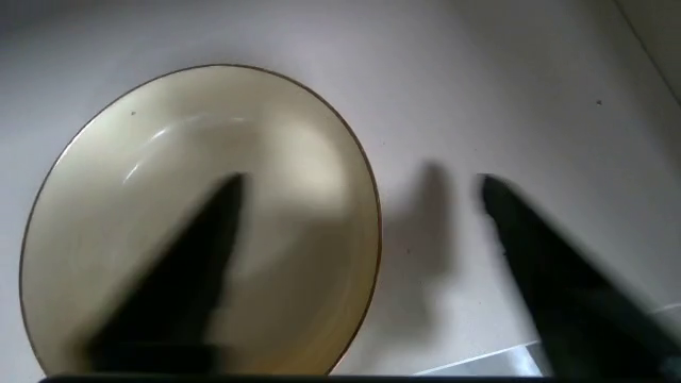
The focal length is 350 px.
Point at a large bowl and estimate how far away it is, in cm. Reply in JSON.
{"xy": [218, 120], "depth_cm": 16.6}
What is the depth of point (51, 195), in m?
0.148
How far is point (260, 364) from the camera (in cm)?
13.8
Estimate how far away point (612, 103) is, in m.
0.156
